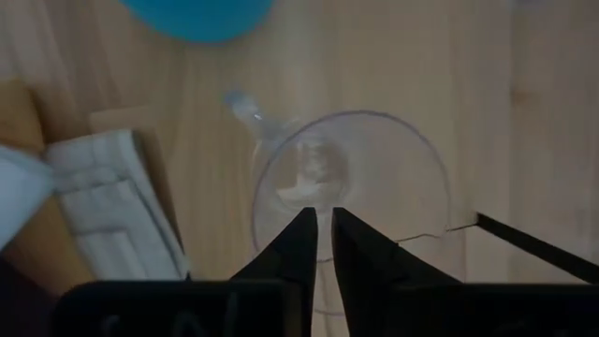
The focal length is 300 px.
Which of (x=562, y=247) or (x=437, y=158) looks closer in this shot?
(x=437, y=158)

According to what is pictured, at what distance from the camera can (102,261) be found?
0.633 feet

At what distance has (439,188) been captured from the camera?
0.204m

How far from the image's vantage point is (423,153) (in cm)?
19.7

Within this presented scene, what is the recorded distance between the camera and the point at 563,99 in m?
0.263

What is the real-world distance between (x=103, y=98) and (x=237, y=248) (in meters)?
0.129

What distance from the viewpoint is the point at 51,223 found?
173 millimetres

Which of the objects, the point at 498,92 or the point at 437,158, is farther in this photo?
the point at 498,92

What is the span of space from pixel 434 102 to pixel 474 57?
0.084m

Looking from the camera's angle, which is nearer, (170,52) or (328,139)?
(170,52)

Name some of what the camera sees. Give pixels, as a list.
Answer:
- clear cup (351,191)

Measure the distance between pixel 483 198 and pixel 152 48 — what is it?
0.277 metres

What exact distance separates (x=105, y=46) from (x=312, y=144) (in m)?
0.144

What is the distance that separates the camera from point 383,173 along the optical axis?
0.196 m

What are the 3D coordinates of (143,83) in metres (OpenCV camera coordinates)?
(-0.103, -0.057, 0.196)

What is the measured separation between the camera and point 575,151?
277 mm

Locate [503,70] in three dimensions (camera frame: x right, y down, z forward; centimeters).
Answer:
(16.5, -8.2, 24.5)

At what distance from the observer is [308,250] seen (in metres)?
0.072
